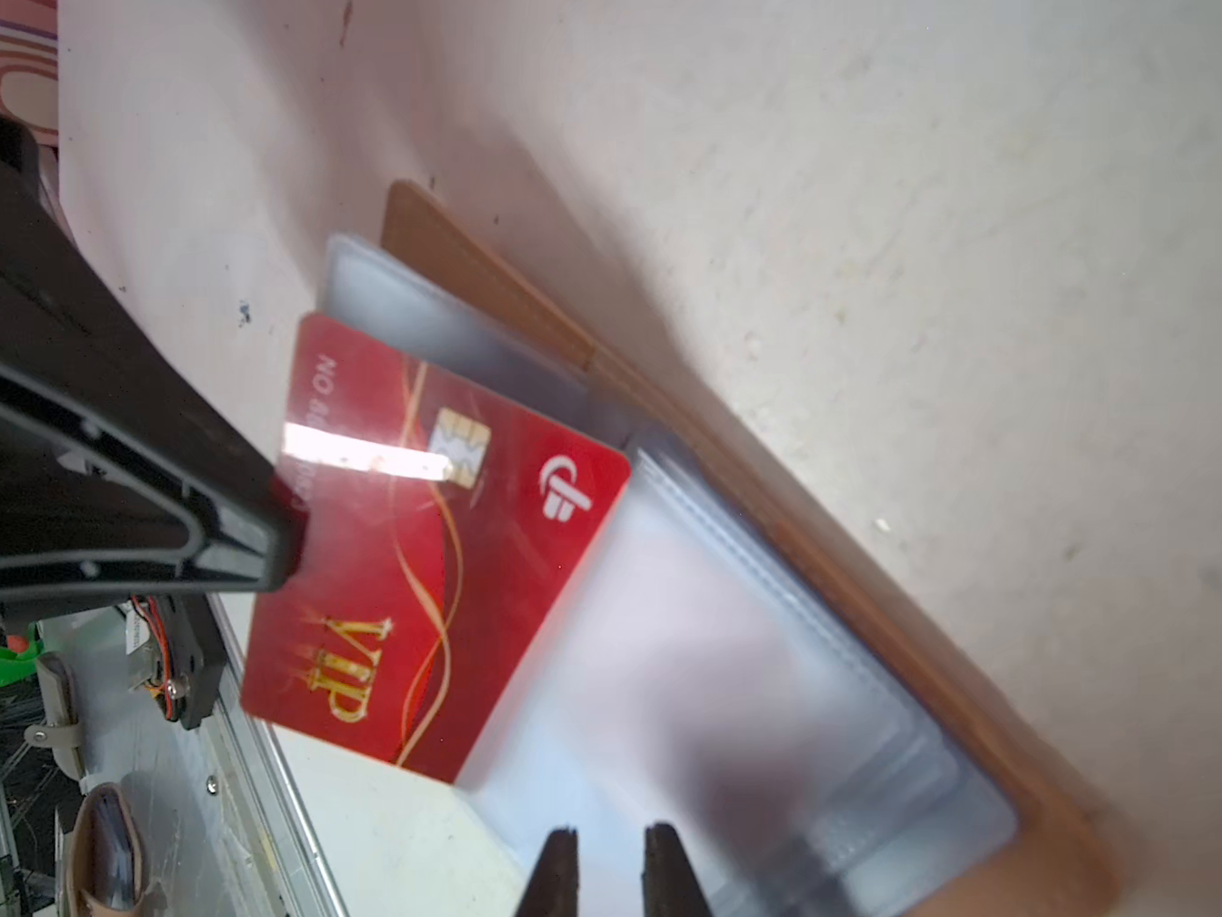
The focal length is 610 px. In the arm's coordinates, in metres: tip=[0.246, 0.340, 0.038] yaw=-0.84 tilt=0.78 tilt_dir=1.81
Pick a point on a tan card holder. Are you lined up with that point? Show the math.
Tan card holder: pixel (1041, 889)
Where the gripper would land, going straight down: (669, 808)
Error right in the image ≈ 0.053 m
Error up in the image ≈ 0.009 m, ignoring height (the point only appears below the landing spot because of the viewpoint)
Image right, in the arm's axes = (cos(yaw), sin(yaw)) = (cos(-0.84), sin(-0.84)) = (0.667, -0.745)
Image up, in the arm's axes = (-sin(yaw), cos(yaw)) = (0.745, 0.667)
Move = error right × image right + error up × image up = 0.053 × (0.667, -0.745) + 0.009 × (0.745, 0.667) = (0.042, -0.033) m
Goal = tip + move = (0.246, 0.340) + (0.042, -0.033) = (0.288, 0.307) m
Distance to move = √(0.042² + (-0.033)²) = 0.053 m
Lined up (within 0.02 m)? 0.053 ≥ 0.02, so no
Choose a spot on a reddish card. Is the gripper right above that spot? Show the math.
Reddish card: pixel (454, 495)
Where the gripper would land, going straight down: (669, 808)
Error right in the image ≈ -0.029 m
Error up in the image ≈ 0.052 m
Image right, in the arm's axes = (cos(yaw), sin(yaw)) = (cos(-0.84), sin(-0.84)) = (0.667, -0.745)
Image up, in the arm's axes = (-sin(yaw), cos(yaw)) = (0.745, 0.667)
Move = error right × image right + error up × image up = -0.029 × (0.667, -0.745) + 0.052 × (0.745, 0.667) = (0.019, 0.056) m
Goal = tip + move = (0.246, 0.340) + (0.019, 0.056) = (0.265, 0.396) m
Distance to move = √(0.019² + 0.056²) = 0.059 m
Lined up (within 0.02 m)? 0.059 ≥ 0.02, so no
